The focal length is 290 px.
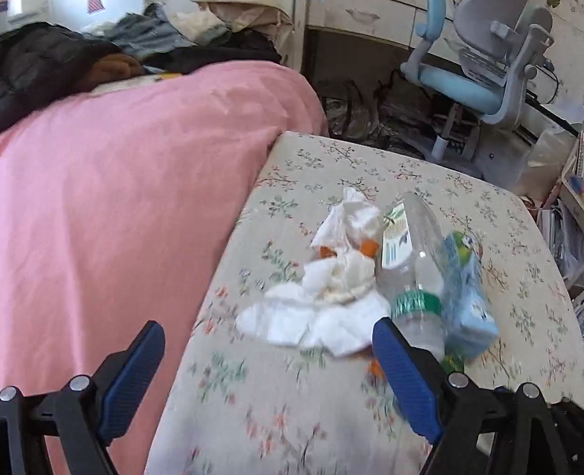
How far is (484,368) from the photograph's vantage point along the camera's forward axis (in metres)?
0.204

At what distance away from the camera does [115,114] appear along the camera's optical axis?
0.366 m

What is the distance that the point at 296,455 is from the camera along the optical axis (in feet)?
0.485

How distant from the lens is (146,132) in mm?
317

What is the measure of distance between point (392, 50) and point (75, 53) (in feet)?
4.929

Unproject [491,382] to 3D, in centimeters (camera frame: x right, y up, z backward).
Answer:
(19.2, -13.2, -19.3)

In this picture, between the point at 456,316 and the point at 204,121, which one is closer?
the point at 456,316

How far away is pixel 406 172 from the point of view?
0.423m

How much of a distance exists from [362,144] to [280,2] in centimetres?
85.1

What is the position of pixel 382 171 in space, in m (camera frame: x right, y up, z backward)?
(0.138, 0.100, -0.411)

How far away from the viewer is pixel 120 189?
24.4 centimetres

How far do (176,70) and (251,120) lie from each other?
1.394 feet

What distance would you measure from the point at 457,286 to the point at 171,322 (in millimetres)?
239

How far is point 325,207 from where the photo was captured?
0.333m

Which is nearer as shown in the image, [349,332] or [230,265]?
[349,332]

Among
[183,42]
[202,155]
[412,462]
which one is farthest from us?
[183,42]

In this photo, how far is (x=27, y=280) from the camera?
15.4 cm

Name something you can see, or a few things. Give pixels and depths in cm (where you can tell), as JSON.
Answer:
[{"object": "light blue carton", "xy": [469, 302], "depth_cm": 18.9}, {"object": "floral-cloth table", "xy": [501, 232], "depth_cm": 35.5}, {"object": "green band", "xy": [417, 302]}, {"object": "blue desk chair", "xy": [478, 69], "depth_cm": 62.1}, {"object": "pink cover", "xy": [60, 222], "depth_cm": 19.8}]
